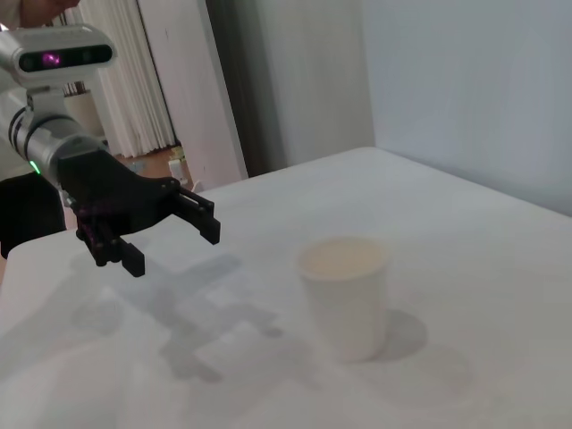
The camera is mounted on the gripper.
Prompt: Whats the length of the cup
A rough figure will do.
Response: 98 millimeters

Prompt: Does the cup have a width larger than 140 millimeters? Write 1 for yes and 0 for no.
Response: 0

